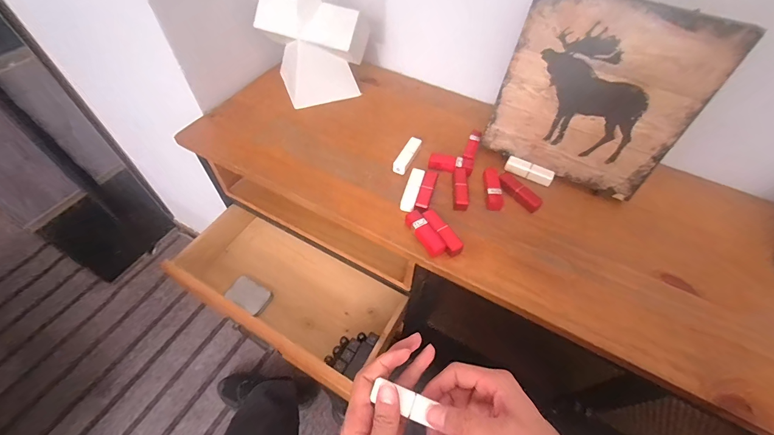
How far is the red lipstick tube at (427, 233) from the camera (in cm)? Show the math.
Opposite edges: (408, 213), (441, 255)
True size ≈ 7.8 cm
Size in the image = √((441 - 408)² + (255 - 213)²) = 53 px
Focal length ≈ 340 px
Distance = focal length · true size / size in the image = 340 · 7.8 / 53 = 50.0 cm
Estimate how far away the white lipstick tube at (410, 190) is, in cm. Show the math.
Opposite edges: (418, 168), (405, 211)
True size ≈ 7.3 cm
Size in the image = √((418 - 405)² + (211 - 168)²) = 45 px
Distance = focal length · true size / size in the image = 340 · 7.3 / 45 = 55.2 cm
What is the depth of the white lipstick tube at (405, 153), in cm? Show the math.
Opposite edges: (416, 137), (396, 173)
True size ≈ 7.2 cm
Size in the image = √((416 - 396)² + (173 - 137)²) = 41 px
Distance = focal length · true size / size in the image = 340 · 7.2 / 41 = 59.7 cm
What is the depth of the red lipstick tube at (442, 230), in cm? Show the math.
Opposite edges: (429, 209), (458, 254)
True size ≈ 7.9 cm
Size in the image = √((458 - 429)² + (254 - 209)²) = 54 px
Distance = focal length · true size / size in the image = 340 · 7.9 / 54 = 49.7 cm
